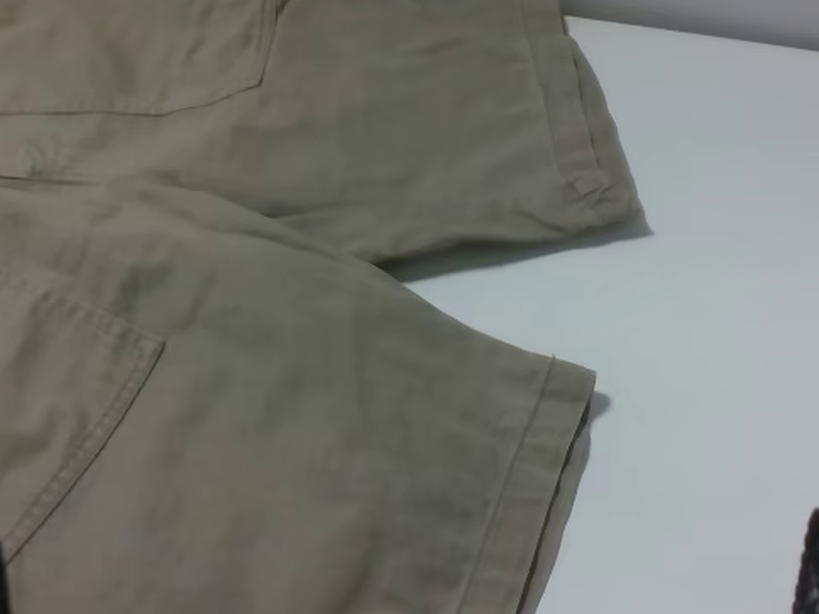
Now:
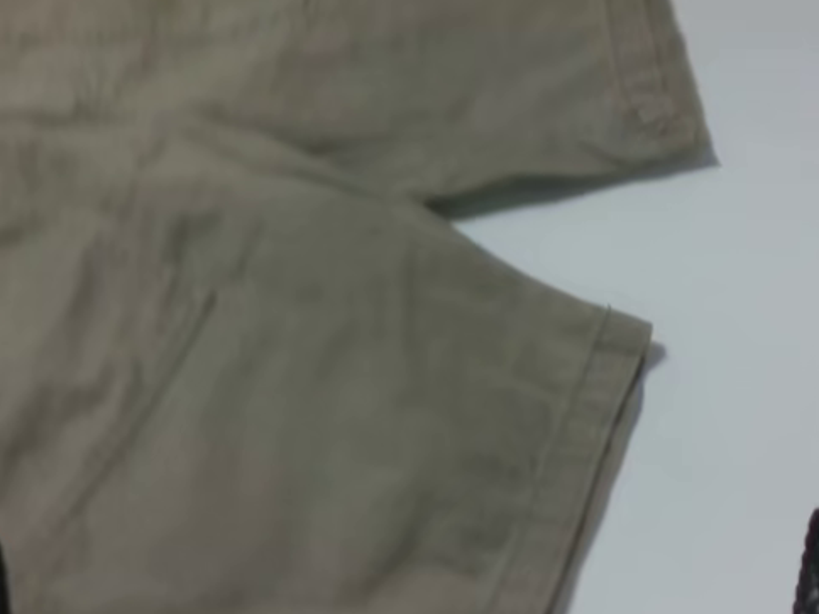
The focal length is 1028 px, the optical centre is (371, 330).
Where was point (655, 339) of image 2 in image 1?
[599, 389]
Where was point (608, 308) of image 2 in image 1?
[553, 359]
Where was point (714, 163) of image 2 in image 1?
[647, 232]
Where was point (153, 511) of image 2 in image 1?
[96, 555]
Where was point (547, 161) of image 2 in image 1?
[491, 226]
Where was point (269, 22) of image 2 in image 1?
[224, 101]
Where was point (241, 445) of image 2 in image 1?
[189, 489]
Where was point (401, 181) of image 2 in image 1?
[352, 243]
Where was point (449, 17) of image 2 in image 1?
[395, 101]
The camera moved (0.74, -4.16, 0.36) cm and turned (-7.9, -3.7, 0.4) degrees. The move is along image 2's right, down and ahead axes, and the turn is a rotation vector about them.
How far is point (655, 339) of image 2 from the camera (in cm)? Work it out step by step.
In image 1: (599, 389)
Lens distortion: small
Without the rotation = (599, 389) rotated by (7.9, 3.7, -0.4) degrees = (670, 245)
Shift in y = 245 - 339 = -94 px
Pixels from centre = 245 - 330 = -85 px
Depth = (focal length * move down - pixels from centre * move ahead) / shift = (1028 * (-4.16) - (-85) * 0.36) / (-94) = (-4276.48 - (-30.6)) / (-94) = -4245.88 / (-94) = 45.2 cm
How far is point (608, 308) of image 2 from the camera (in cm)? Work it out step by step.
In image 1: (553, 359)
Lens distortion: small
Without the rotation = (553, 359) rotated by (7.9, 3.7, -0.4) degrees = (623, 215)
Shift in y = 215 - 308 = -93 px
Pixels from centre = 215 - 330 = -115 px
Depth = (focal length * move down - pixels from centre * move ahead) / shift = (1028 * (-4.16) - (-115) * 0.36) / (-93) = (-4276.48 - (-41.4)) / (-93) = -4235.08 / (-93) = 45.5 cm
